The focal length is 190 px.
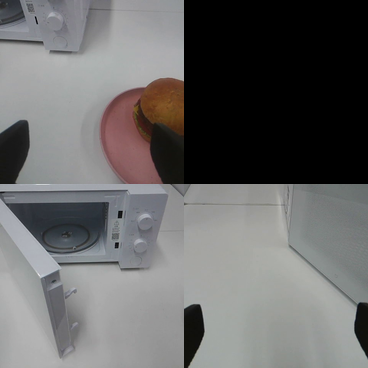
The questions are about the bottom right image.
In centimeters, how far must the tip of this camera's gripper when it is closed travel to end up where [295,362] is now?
21.2

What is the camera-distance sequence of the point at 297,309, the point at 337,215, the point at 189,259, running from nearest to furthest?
the point at 337,215
the point at 297,309
the point at 189,259

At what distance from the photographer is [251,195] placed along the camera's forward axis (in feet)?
2.208

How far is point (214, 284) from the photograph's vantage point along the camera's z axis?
0.408 meters

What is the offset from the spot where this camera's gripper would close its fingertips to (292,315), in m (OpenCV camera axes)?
(0.029, 0.048, 0.235)

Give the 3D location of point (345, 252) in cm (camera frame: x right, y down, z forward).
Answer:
(12.0, -4.0, 32.7)

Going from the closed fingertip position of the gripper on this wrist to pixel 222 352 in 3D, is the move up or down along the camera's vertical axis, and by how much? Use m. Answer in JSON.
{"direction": "down", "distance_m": 0.096}

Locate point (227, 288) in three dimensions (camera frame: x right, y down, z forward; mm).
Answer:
(-102, 25, 401)

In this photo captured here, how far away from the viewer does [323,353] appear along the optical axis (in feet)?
1.026

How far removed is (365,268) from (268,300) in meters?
0.186

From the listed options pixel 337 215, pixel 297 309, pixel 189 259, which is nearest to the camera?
pixel 337 215

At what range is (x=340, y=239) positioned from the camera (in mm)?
322

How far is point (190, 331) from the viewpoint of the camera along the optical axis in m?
0.106

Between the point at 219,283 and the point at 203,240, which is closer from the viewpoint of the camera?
the point at 219,283

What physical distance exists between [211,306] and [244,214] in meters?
0.329

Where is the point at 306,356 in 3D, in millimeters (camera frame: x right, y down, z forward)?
(48, 129, 310)

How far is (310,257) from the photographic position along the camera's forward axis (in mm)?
425

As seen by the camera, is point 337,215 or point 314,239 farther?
point 314,239

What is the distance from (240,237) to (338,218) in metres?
0.286

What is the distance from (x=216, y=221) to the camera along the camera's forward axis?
559 mm

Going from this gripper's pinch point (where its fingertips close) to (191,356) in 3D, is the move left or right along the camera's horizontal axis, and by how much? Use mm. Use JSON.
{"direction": "left", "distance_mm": 49}

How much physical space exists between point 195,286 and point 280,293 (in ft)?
0.584

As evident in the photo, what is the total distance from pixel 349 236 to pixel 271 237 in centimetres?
25.1

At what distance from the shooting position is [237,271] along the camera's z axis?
16.95 inches

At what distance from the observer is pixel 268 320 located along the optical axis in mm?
351

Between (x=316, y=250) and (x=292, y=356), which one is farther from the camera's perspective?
(x=316, y=250)

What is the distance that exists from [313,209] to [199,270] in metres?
0.279
